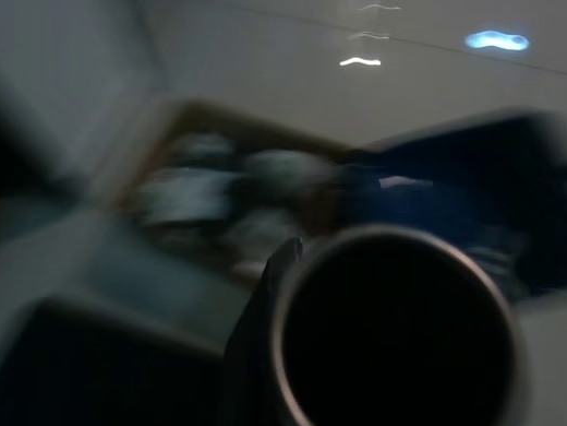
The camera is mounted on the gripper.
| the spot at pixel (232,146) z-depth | 0.831 metres |
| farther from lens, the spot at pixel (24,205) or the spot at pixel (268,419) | the spot at pixel (24,205) |
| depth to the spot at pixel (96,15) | 0.824 metres |
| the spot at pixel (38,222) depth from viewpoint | 0.843 metres |
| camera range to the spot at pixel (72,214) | 0.839 metres |
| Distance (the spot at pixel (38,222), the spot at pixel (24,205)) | 0.054 metres |
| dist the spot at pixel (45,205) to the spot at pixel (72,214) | 0.066 metres |
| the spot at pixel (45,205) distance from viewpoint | 0.856 metres |
